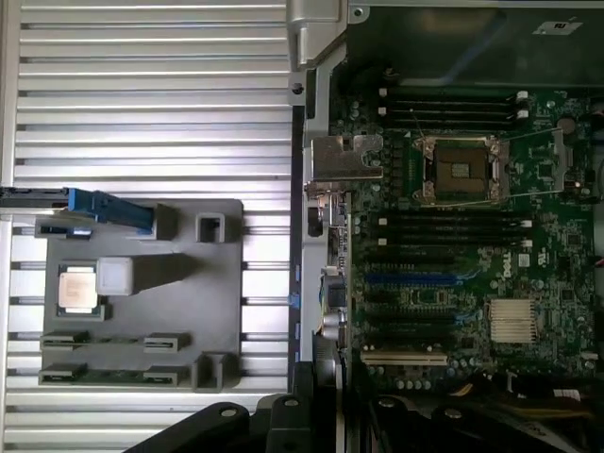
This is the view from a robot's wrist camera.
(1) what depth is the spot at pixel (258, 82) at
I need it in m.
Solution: The camera is 0.423m from the spot at pixel (258, 82).
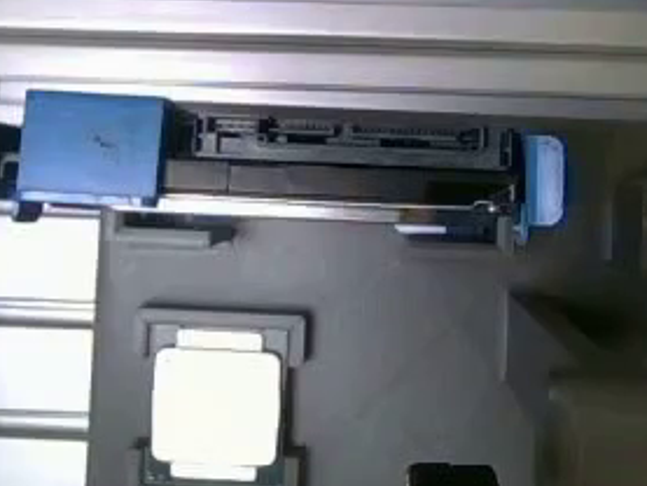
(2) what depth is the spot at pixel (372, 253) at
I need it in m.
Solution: The camera is 0.320m from the spot at pixel (372, 253).
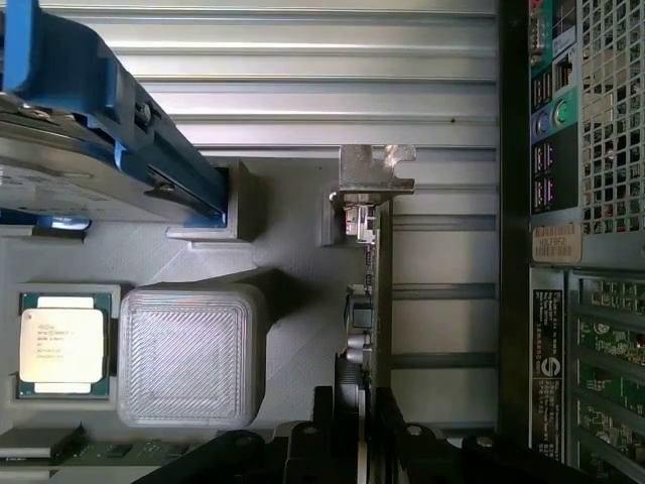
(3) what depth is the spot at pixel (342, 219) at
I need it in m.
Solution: The camera is 0.182m from the spot at pixel (342, 219).
